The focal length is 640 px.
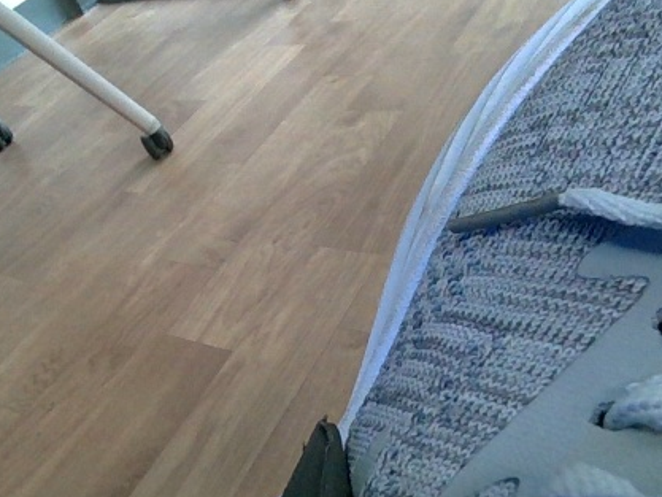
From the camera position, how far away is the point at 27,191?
1.304 metres

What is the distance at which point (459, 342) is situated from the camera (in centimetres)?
8.3

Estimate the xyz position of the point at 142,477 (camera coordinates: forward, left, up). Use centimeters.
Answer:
(64.6, 20.2, -24.4)

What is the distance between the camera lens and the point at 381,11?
4.816 ft

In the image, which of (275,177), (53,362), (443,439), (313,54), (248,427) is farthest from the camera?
(313,54)

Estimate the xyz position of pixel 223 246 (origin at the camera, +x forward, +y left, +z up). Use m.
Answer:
(0.935, 0.161, 0.002)

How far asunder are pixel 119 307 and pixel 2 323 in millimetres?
215

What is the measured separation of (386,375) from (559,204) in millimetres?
33

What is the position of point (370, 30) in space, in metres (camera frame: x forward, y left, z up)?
(1.404, -0.082, 0.461)

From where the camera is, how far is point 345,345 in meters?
0.714

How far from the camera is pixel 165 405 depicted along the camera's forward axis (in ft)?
2.345

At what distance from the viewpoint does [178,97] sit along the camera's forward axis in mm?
1437

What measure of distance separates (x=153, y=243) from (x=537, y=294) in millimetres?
970

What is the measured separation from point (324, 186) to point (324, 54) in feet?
1.663

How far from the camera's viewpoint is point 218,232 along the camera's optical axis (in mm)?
972

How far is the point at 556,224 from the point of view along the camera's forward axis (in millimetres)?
90

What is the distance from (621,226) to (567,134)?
2.4 centimetres

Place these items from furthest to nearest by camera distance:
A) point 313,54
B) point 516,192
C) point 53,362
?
point 313,54, point 53,362, point 516,192

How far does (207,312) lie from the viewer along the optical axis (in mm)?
827

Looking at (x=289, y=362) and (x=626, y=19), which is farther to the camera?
(x=289, y=362)

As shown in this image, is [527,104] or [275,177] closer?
[527,104]

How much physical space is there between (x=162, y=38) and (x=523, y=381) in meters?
1.848
